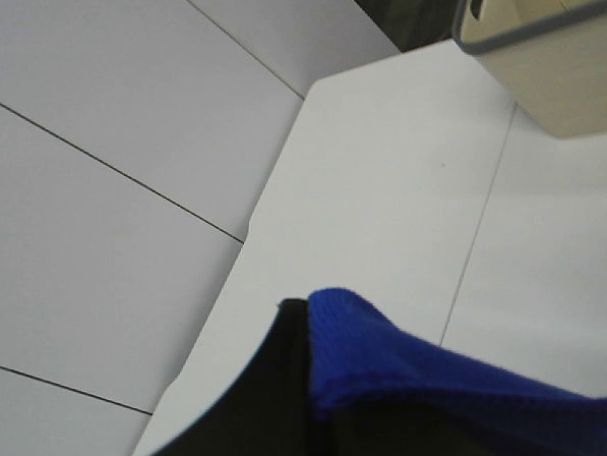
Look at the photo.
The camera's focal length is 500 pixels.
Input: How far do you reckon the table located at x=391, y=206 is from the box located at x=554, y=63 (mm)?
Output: Somewhere around 363 mm.
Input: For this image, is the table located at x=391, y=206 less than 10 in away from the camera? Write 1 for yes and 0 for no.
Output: 0
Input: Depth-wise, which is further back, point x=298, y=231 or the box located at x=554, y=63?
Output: Point x=298, y=231 is further away.
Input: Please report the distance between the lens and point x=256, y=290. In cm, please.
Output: About 102.4 cm from the camera.
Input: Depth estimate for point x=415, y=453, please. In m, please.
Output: 0.062 m from the camera.
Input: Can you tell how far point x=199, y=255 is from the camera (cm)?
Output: Point x=199, y=255 sits about 112.3 cm away.
